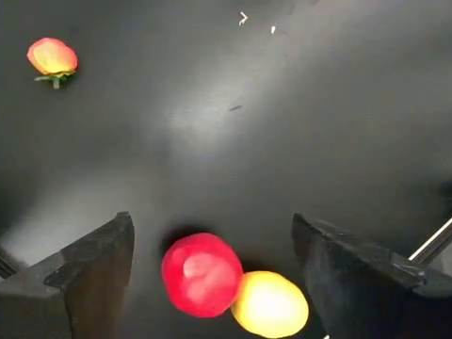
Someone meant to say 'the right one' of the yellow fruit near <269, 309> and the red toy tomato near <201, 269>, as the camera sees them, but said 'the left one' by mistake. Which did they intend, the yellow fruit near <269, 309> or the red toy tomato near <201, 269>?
the yellow fruit
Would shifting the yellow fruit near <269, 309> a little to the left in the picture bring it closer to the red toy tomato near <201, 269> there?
yes
